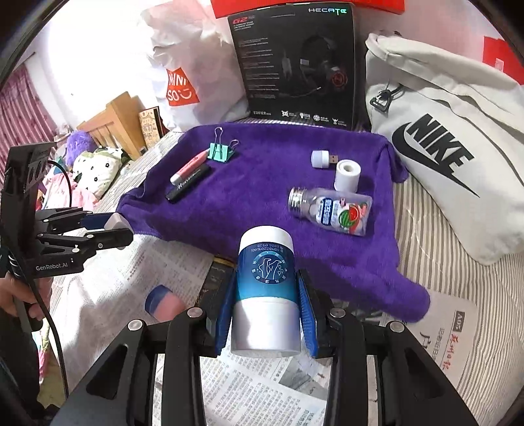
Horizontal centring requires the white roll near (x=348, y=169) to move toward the left.
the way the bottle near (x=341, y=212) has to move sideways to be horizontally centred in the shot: left.
